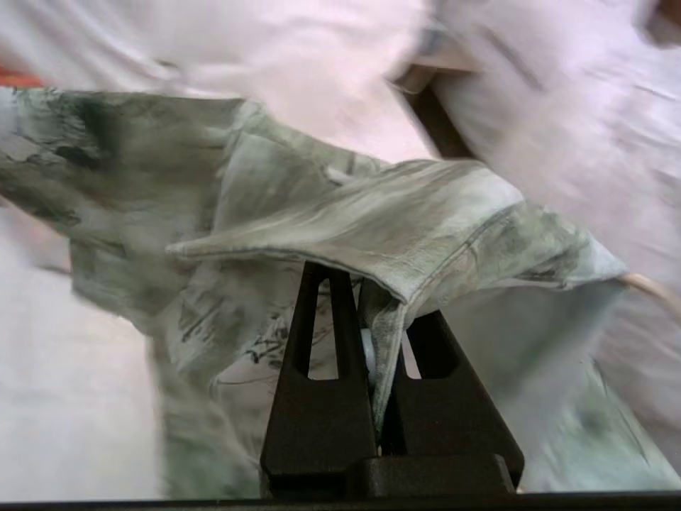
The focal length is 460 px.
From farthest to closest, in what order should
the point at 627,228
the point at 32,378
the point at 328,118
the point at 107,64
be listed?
the point at 627,228
the point at 328,118
the point at 107,64
the point at 32,378

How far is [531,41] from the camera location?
1.412m

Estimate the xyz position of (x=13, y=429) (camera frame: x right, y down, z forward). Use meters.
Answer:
(-0.355, 0.189, 0.471)

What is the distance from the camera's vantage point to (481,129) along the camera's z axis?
1532 mm

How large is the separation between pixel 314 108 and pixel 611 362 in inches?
37.66

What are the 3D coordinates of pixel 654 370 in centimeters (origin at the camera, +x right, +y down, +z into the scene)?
(70.4, 25.9, 106.5)

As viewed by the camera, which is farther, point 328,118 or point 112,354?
point 328,118

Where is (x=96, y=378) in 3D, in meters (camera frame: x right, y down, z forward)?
(-0.295, 0.149, 0.533)

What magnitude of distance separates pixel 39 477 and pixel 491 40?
1.627 meters

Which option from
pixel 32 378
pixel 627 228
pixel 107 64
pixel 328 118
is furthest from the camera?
pixel 627 228

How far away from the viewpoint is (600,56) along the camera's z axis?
1.353m

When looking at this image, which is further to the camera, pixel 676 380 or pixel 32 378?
pixel 676 380

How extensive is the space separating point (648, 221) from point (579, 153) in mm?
232

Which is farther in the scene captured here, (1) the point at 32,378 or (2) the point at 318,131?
(2) the point at 318,131

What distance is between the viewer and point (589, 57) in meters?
1.340

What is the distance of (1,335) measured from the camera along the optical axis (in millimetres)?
523

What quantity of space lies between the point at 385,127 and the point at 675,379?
2.758ft

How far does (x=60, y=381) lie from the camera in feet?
1.693

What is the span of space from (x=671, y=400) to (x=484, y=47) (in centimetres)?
114.5

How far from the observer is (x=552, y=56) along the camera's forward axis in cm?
136.0

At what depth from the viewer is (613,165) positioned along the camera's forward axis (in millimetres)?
1177

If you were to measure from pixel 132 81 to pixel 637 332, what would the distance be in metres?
1.198

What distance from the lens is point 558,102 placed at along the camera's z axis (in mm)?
1278
